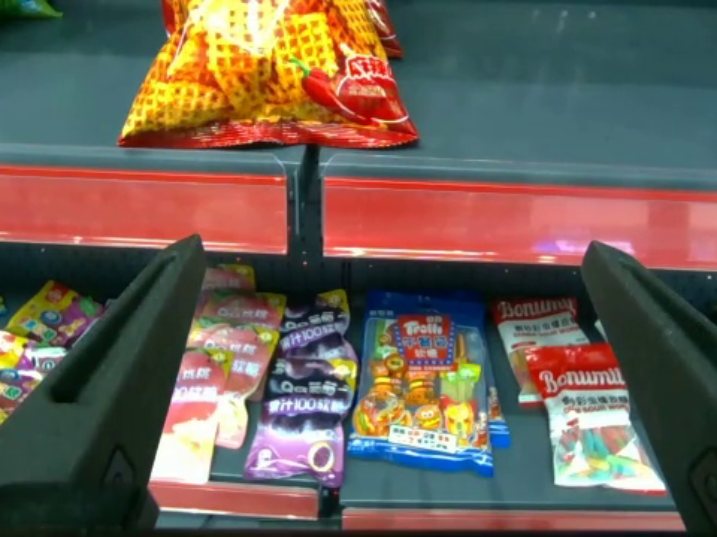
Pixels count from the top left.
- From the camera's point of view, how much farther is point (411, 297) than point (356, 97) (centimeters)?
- 40.3 centimeters
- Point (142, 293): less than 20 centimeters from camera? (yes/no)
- yes
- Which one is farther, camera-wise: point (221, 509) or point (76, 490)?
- point (221, 509)
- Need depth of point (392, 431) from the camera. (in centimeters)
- 52.4 centimeters
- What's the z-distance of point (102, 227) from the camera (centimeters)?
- 24.7 centimeters
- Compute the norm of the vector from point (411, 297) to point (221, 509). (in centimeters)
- 33.0 centimeters
